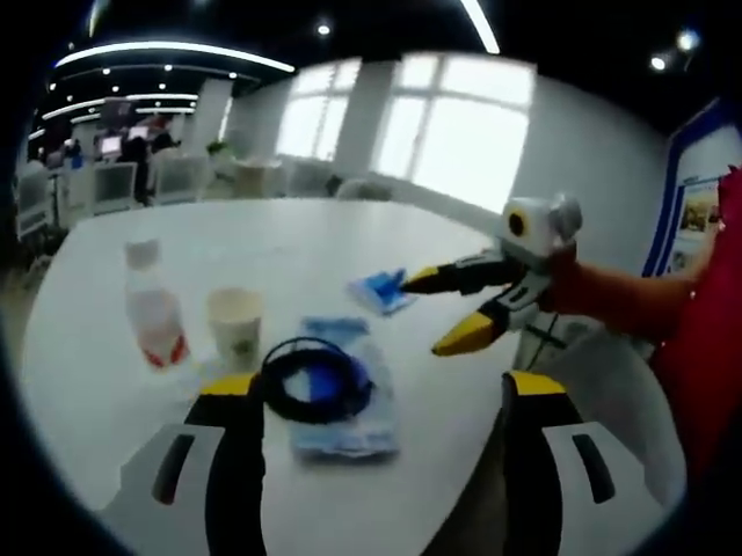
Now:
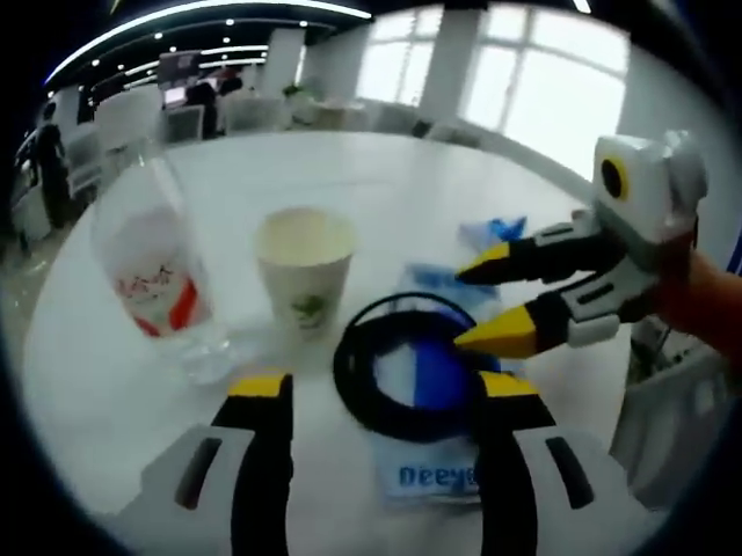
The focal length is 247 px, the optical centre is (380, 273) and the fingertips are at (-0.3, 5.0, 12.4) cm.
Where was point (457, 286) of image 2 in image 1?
[338, 329]
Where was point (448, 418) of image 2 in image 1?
[336, 407]
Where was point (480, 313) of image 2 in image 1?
[352, 346]
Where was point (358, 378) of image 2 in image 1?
[275, 390]
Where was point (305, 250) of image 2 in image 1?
[236, 313]
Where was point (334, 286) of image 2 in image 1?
[255, 336]
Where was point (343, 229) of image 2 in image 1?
[257, 299]
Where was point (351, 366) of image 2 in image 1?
[270, 384]
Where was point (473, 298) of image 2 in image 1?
[346, 337]
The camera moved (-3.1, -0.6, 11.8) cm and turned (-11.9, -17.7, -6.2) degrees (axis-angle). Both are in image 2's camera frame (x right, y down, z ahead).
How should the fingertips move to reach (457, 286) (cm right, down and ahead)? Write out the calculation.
Match in image 1: (338, 329)
Lens distortion: too large to triangulate
Depth by eye ≈ 23.2 cm
Right of the camera ≈ 7.5 cm
Down from the camera ≈ 1.3 cm
Offset = (right, down, depth) - fingertips = (7.5, 1.3, 23.2) - (-0.3, 5.0, 12.4) = (7.8, -3.7, 10.8) cm
If I closed now, would that point be between the fingertips? no
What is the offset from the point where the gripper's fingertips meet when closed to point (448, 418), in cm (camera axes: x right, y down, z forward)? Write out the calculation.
Match in image 1: (336, 407)
Lens distortion: significant, but it mostly cancels in the depth
With the camera's turn undone = (336, 407) rotated by (11.9, 17.7, 6.2) degrees = (403, 344)
Shift in y = 344 - 418 = -74 px
Pixels from centre = 344 - 273 = 71 px
Depth = (focal length · move down - pixels from centre · move ahead) / shift = (247 · (-0.6) - 71 · 11.8) / (-74) = (-148.2 - 837.8) / (-74) = -986 / (-74) = 13.3 cm
Right of the camera ≈ 4.3 cm
Down from the camera ≈ 9.3 cm
Offset = (right, down, depth) - fingertips = (4.3, 9.3, 13.3) - (-0.3, 5.0, 12.4) = (4.6, 4.3, 0.9) cm
If I closed now, would that point be between the fingertips? no
